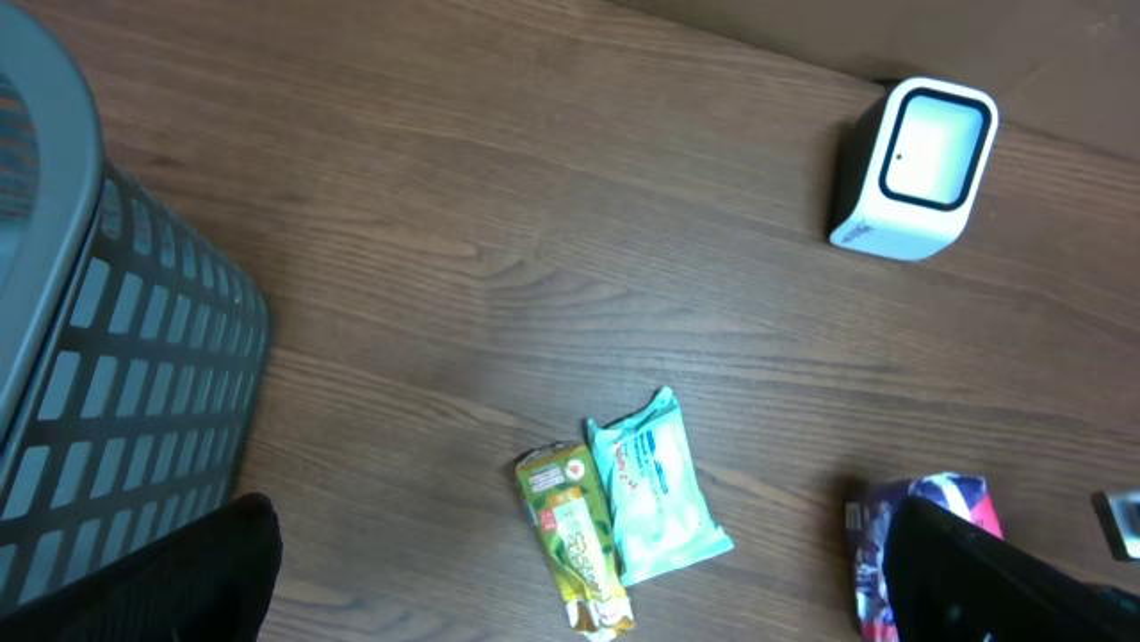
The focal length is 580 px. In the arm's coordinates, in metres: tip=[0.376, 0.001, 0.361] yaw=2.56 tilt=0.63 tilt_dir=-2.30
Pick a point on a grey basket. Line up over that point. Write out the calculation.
Grey basket: pixel (136, 318)
Where the gripper would land: (520, 444)
Error right in the picture ≈ -0.175 m
Error up in the picture ≈ 0.060 m
Picture right, in the arm's axes = (cos(yaw), sin(yaw)) = (cos(2.56), sin(2.56)) = (-0.836, 0.549)
Picture up, in the arm's axes = (-sin(yaw), cos(yaw)) = (-0.549, -0.836)
Move = error right × picture right + error up × picture up = -0.175 × (-0.836, 0.549) + 0.060 × (-0.549, -0.836) = (0.113, -0.146) m
New position = tip + move = (0.376, 0.001) + (0.113, -0.146) = (0.489, -0.145) m
Distance to move = √(0.113² + (-0.146)²) = 0.185 m
Already lined up (within 0.02 m)? 0.185 ≥ 0.02, so no
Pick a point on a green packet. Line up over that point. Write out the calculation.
Green packet: pixel (556, 471)
Where the gripper would land: (520, 444)
Error right in the picture ≈ 0.025 m
Error up in the picture ≈ -0.018 m
Picture right, in the arm's axes = (cos(yaw), sin(yaw)) = (cos(2.56), sin(2.56)) = (-0.836, 0.549)
Picture up, in the arm's axes = (-sin(yaw), cos(yaw)) = (-0.549, -0.836)
Move = error right × picture right + error up × picture up = 0.025 × (-0.836, 0.549) + (-0.018) × (-0.549, -0.836) = (-0.011, 0.029) m
New position = tip + move = (0.376, 0.001) + (-0.011, 0.029) = (0.365, 0.030) m
Distance to move = √((-0.011)² + 0.029²) = 0.031 m
Already lined up (within 0.02 m)? 0.031 ≥ 0.02, so no
